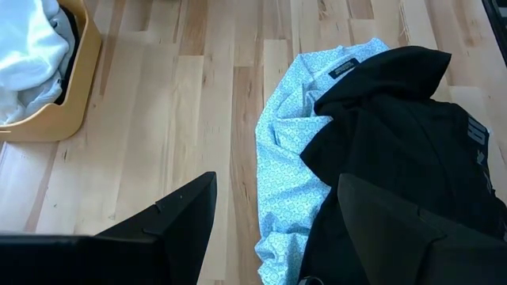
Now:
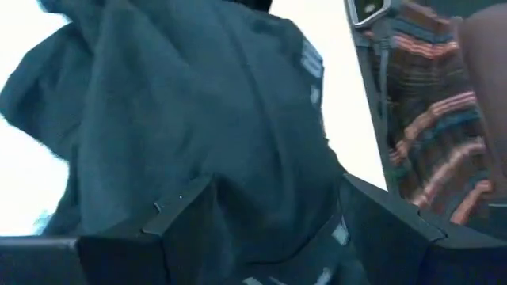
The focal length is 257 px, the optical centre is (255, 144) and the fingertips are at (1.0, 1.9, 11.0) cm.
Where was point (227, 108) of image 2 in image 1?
[424, 167]
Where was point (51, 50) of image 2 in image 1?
[326, 132]
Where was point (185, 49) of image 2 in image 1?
[396, 135]
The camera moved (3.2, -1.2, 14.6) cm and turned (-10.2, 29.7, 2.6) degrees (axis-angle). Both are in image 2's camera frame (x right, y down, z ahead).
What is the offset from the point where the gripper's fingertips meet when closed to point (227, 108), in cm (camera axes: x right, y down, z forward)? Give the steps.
Match in image 1: (424, 167)
Lens distortion: small
With the camera's turn undone = (424, 167) rotated by (10.2, -29.7, -2.6) degrees = (271, 116)
Parallax in x = 271 - 227 = 44 px
Pixels from centre = 271 - 255 = 16 px
Depth = (focal length × move right - pixels from centre × move ahead) / parallax = (257 × 3.2 - 16 × 14.6) / 44 = (822.4 - 233.6) / 44 = 588.8 / 44 = 13.4 cm
Right of the camera = (x - centre x) × depth / focal length = (227 - 255) × 13.4 / 257 = -1.5 cm
Down from the camera = (y - centre y) × depth / focal length = (108 - 144) × 13.4 / 257 = -1.9 cm
Offset = (right, down, depth) - fingertips = (-1.5, -1.9, 13.4) - (1.0, 1.9, 11.0) = (-2.5, -3.8, 2.4) cm
Is that point where the fingertips would close? no
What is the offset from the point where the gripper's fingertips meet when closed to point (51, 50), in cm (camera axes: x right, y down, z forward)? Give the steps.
Match in image 1: (326, 132)
Lens distortion: small
With the camera's turn undone = (326, 132) rotated by (10.2, -29.7, -2.6) degrees = (188, 84)
Parallax in x = 188 - 51 = 137 px
Pixels from centre = 188 - 255 = -67 px
Depth = (focal length × move right - pixels from centre × move ahead) / parallax = (257 × 3.2 - (-67) × 14.6) / 137 = (822.4 - (-978.2)) / 137 = 1800.6 / 137 = 13.1 cm
Right of the camera ≈ -10.6 cm
Down from the camera ≈ -4.9 cm
Offset = (right, down, depth) - fingertips = (-10.6, -4.9, 13.1) - (1.0, 1.9, 11.0) = (-11.6, -6.8, 2.1) cm
Is that point where the fingertips would close? no
